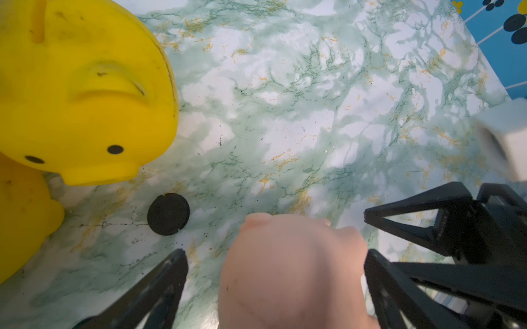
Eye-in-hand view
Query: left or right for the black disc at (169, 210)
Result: Left
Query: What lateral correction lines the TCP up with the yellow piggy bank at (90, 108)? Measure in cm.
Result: Left: 9.0 centimeters
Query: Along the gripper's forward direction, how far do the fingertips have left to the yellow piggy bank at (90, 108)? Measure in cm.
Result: Roughly 2.9 centimeters
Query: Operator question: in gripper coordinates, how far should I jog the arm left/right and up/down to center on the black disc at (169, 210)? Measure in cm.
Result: Left: 9.6 centimeters / down: 3.2 centimeters
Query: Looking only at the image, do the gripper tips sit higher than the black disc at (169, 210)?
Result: No
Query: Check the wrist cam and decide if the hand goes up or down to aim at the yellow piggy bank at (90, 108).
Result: Up
